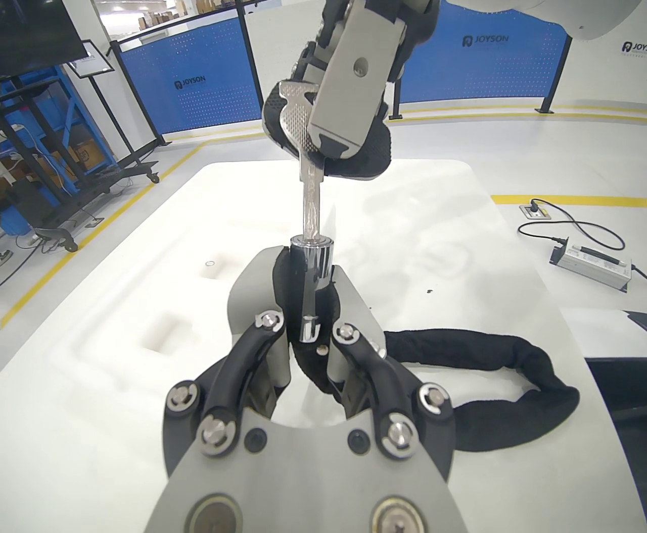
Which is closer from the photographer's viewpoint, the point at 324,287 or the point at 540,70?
the point at 324,287

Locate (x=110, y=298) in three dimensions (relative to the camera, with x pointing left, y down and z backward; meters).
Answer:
(0.212, 0.029, -0.251)

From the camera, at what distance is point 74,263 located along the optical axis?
4.933 feet

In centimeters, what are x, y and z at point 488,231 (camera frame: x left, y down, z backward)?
(-25.3, -5.6, -33.3)

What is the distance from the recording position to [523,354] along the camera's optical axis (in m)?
0.196

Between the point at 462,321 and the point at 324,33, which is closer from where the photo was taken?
the point at 324,33

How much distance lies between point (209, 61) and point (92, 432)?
11.242ft

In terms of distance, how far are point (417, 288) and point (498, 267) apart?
109mm

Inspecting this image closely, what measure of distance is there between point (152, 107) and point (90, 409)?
3920mm

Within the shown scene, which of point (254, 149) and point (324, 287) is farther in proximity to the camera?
point (254, 149)

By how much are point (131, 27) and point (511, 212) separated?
4.849 metres

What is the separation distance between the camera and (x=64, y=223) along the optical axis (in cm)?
182.5

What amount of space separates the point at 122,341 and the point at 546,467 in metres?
0.357

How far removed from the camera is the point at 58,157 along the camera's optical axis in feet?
6.676

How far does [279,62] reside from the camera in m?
2.413

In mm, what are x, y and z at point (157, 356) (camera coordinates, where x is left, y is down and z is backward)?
(131, 74, -205)

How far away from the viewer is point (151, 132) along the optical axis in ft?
10.284

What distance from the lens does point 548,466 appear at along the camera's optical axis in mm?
152

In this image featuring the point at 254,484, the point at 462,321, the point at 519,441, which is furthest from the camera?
the point at 462,321

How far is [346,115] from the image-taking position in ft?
0.283

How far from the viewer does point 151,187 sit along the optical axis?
222.4 centimetres

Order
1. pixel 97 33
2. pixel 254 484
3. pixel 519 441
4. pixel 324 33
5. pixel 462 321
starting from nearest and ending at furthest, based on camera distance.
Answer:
pixel 254 484, pixel 324 33, pixel 519 441, pixel 462 321, pixel 97 33

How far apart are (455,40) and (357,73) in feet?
10.108
